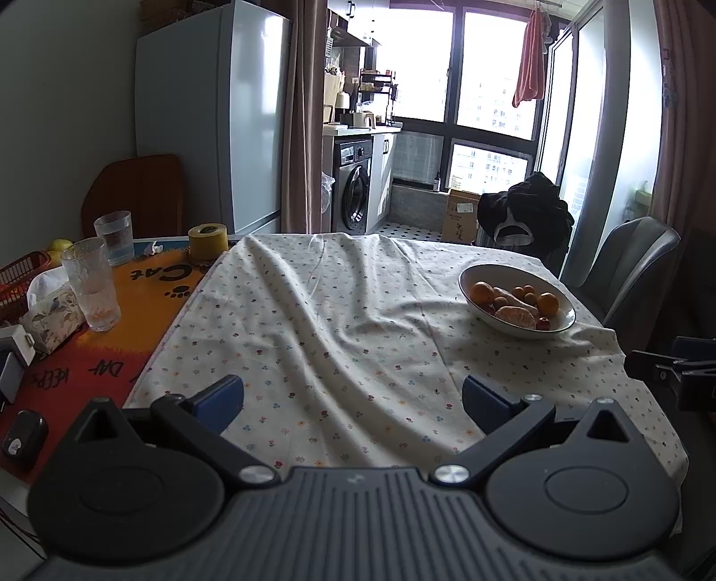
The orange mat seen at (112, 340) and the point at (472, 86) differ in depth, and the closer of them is the orange mat seen at (112, 340).
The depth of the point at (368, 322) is 46 centimetres.
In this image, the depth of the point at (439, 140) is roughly 271 centimetres.
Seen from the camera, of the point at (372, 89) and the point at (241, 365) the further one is the point at (372, 89).
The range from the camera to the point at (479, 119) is 247 centimetres.
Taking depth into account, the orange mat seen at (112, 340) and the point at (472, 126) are 301 centimetres apart.
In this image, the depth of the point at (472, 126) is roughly 253 centimetres.
